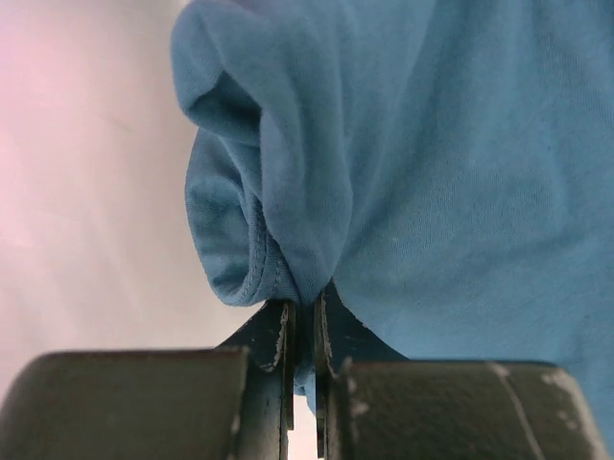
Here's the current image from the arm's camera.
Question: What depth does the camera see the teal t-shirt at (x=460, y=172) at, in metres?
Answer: Roughly 0.15 metres from the viewpoint.

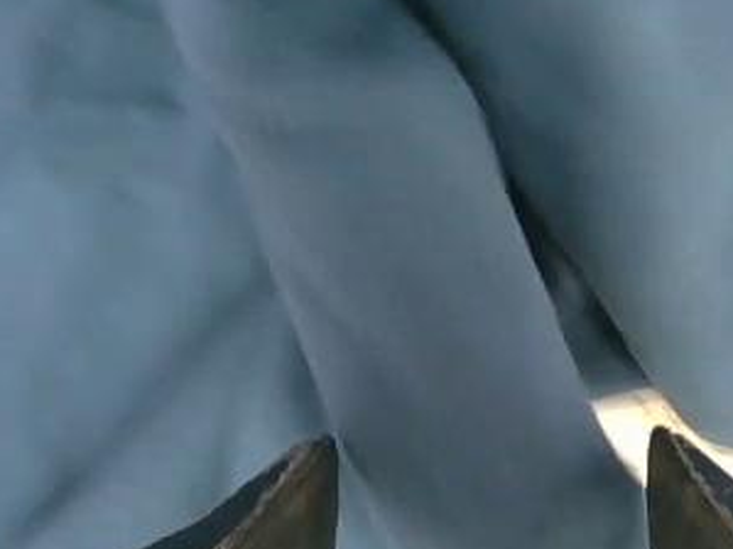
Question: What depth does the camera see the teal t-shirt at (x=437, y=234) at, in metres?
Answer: Roughly 0.16 metres from the viewpoint.

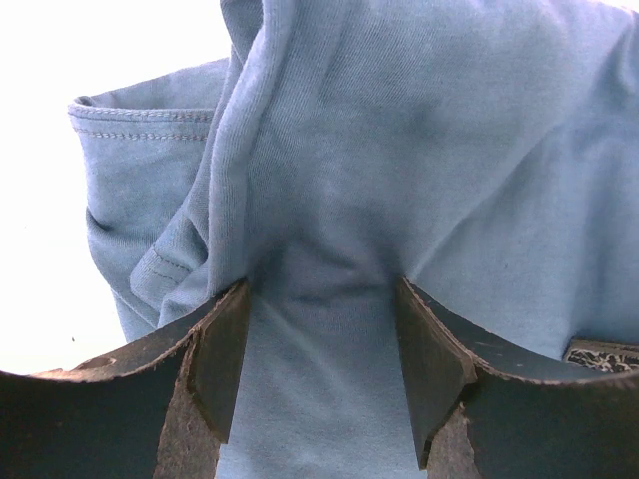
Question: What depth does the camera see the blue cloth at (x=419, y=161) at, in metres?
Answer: Roughly 0.13 metres from the viewpoint.

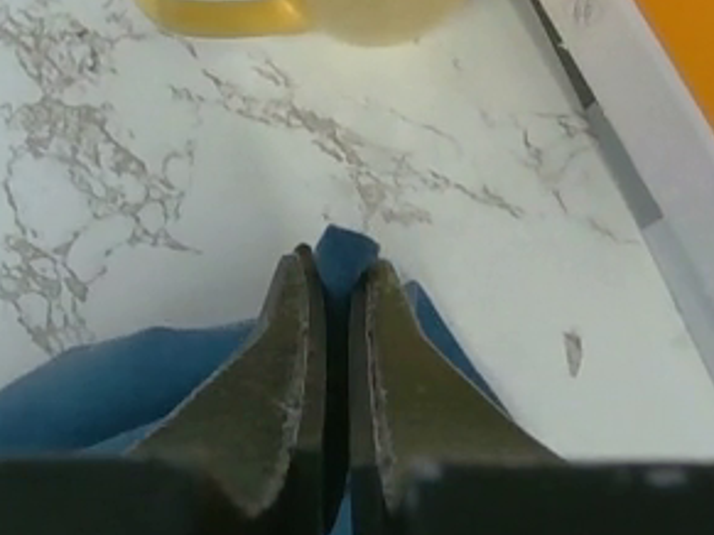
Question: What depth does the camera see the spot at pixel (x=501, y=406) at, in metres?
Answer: Roughly 0.29 metres from the viewpoint.

